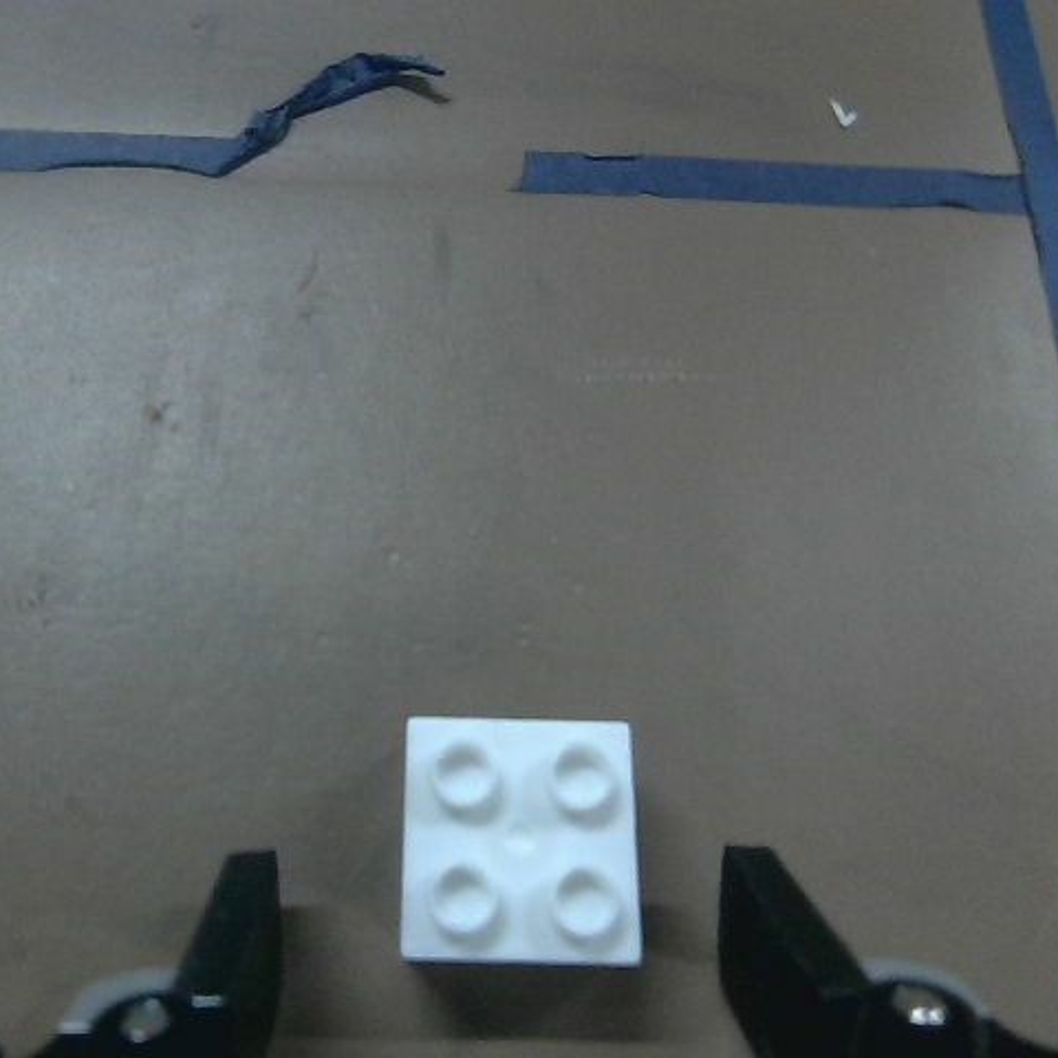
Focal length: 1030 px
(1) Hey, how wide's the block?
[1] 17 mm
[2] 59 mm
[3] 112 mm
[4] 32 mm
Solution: 4
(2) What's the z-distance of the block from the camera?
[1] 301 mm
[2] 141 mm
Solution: 2
